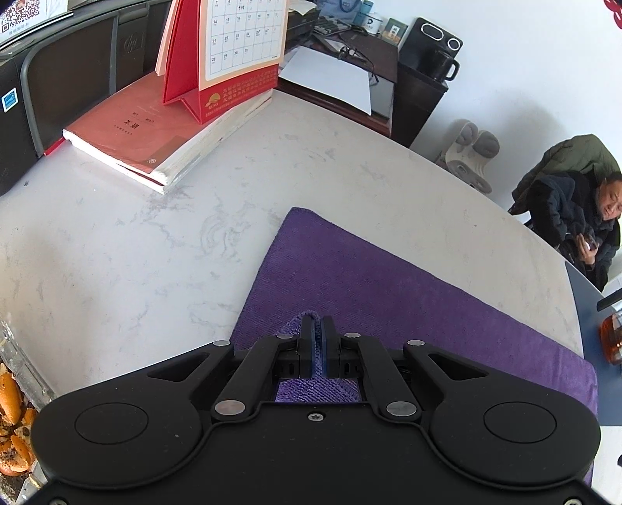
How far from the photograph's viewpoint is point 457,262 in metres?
0.360

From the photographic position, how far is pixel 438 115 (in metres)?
1.672

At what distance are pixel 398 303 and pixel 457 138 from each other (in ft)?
6.166

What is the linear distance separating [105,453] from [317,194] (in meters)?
0.329

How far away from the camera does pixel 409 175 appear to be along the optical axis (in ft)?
1.420

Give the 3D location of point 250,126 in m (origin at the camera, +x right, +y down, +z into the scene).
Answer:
(-0.091, -0.179, 0.378)

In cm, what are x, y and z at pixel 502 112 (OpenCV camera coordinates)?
(126.5, -94.5, 148.4)

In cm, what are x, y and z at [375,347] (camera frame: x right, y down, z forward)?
(2.1, 3.3, 9.6)

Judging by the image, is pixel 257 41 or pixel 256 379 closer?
pixel 256 379

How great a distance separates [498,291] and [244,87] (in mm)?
456

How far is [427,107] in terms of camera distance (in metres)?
1.420

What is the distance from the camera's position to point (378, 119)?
57.1cm

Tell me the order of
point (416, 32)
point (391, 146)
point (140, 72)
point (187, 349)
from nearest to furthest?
point (187, 349)
point (140, 72)
point (391, 146)
point (416, 32)

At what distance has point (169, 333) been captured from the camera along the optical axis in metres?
0.206

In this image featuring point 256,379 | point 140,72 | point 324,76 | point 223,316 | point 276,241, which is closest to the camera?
point 256,379

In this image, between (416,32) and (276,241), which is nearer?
(276,241)

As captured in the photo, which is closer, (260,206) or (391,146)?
(260,206)

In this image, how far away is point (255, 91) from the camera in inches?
14.27

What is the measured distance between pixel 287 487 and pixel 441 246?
0.376 metres

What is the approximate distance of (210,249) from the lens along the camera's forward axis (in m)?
0.260

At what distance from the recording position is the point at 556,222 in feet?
3.022

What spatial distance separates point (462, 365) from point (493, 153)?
217.2 cm

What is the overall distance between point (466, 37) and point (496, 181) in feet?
3.648
